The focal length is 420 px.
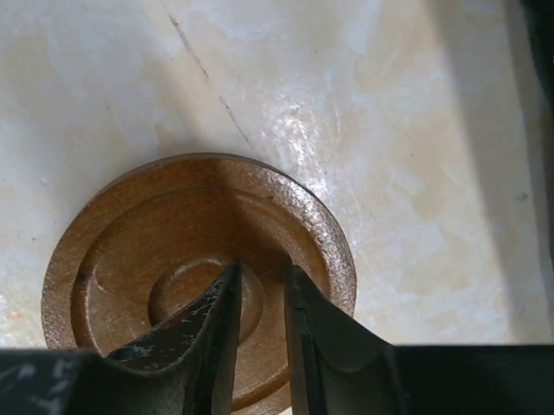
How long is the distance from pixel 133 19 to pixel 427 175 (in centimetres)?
11.7

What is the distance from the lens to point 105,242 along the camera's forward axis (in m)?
0.14

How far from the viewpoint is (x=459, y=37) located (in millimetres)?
151

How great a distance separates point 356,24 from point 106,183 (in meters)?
0.10

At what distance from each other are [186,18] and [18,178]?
0.07 meters

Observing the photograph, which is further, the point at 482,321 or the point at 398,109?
the point at 482,321

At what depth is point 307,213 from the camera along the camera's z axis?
144 mm

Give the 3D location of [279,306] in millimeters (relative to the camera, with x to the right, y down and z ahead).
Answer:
(1, 37, 155)

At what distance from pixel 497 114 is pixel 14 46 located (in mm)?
168

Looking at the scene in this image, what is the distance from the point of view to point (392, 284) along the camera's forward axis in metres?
0.17

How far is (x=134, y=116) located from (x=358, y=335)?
0.10 metres

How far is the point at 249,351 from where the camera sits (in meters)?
0.16

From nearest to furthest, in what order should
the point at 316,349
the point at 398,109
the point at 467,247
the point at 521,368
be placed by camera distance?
the point at 521,368 → the point at 316,349 → the point at 398,109 → the point at 467,247

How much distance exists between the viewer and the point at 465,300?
182 millimetres

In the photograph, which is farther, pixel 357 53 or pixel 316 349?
pixel 357 53

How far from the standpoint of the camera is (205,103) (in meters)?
0.14

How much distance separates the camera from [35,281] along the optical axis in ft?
0.46

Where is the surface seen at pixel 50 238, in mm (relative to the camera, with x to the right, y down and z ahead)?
(-76, 10, 138)

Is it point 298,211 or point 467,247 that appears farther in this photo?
point 467,247

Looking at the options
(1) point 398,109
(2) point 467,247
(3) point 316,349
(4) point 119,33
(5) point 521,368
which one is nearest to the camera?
(5) point 521,368

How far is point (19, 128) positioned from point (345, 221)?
0.12m

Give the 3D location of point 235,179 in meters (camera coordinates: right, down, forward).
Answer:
(-0.014, -0.009, 0.138)

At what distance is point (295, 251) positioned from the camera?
5.88 inches
